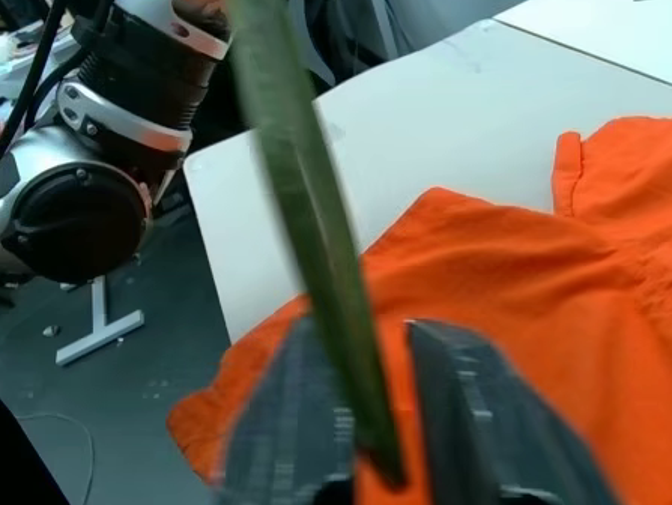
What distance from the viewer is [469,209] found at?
37.5 cm

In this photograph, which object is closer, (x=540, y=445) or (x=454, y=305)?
(x=540, y=445)

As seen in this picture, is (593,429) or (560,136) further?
(560,136)

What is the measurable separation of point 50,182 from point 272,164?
22.7 cm

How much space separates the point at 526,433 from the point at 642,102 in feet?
1.501

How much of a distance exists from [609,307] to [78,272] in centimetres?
25.8

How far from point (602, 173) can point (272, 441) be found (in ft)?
1.192

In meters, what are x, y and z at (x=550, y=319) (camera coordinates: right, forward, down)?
(0.110, 0.303, 0.034)

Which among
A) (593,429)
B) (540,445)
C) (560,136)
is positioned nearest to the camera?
(540,445)

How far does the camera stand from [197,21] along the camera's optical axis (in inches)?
10.62

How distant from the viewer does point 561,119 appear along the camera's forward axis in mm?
470

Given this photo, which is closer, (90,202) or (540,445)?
(540,445)

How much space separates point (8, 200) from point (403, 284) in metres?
0.209

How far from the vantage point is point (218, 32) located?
0.915 feet

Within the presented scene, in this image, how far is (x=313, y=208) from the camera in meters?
0.071

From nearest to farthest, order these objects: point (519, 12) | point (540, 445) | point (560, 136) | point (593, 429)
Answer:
point (540, 445)
point (593, 429)
point (560, 136)
point (519, 12)

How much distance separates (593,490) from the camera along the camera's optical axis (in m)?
0.061

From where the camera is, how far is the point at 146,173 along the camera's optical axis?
0.964ft

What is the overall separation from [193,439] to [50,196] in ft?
0.512

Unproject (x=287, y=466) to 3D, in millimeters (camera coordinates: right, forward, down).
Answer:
(-5, 59, 22)

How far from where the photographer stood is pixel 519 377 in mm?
74

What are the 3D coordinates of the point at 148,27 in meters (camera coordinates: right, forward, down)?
(-0.082, 0.265, -0.098)

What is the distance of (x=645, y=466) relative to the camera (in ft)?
0.744
